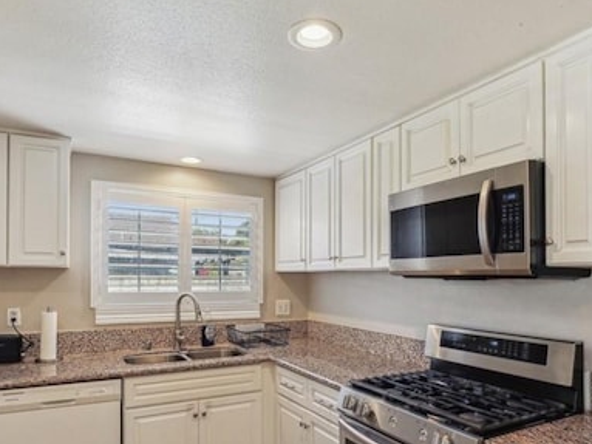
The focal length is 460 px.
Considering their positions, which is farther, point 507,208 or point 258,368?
point 258,368

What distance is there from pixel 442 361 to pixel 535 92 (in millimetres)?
1323

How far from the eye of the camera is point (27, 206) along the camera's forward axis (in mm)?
2764

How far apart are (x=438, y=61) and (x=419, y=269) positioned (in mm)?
882

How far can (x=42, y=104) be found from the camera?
2.35 m

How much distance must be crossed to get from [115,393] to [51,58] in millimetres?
1708

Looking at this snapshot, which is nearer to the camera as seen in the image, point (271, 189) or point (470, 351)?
point (470, 351)

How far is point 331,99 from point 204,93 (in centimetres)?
58

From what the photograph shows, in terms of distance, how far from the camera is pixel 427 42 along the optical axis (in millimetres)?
1674

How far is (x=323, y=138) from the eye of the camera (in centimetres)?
278

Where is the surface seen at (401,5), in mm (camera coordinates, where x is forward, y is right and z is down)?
(1461, 327, -660)

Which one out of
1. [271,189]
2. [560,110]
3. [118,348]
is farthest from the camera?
[271,189]

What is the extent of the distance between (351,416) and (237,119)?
1.60m

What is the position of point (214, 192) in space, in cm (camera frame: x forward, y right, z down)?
(364, -63, -22)

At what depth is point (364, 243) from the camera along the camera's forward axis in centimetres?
260

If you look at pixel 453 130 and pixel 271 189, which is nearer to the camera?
pixel 453 130

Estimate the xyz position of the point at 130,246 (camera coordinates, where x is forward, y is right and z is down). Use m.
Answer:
(3.30, -1.17, 0.19)

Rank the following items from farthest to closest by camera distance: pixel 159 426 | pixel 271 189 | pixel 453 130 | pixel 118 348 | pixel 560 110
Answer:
pixel 271 189
pixel 118 348
pixel 159 426
pixel 453 130
pixel 560 110

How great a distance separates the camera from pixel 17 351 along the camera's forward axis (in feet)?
8.95

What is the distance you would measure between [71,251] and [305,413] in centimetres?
190

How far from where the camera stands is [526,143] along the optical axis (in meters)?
1.72

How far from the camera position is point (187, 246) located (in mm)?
3485

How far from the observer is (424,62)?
71.6 inches
